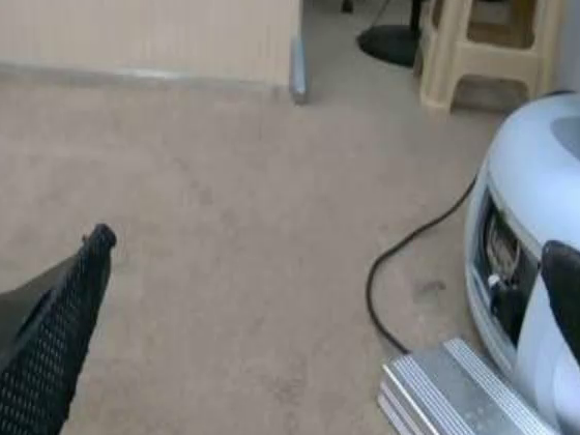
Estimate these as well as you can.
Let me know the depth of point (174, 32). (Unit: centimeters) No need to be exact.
I'd say 146 cm.
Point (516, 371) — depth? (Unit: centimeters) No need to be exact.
The depth is 57 cm.
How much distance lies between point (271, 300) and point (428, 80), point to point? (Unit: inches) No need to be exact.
I get 37 in.
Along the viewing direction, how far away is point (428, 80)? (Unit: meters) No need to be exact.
The depth is 1.48 m.
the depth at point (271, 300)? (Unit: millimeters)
746 mm or so.
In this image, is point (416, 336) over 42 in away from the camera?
No
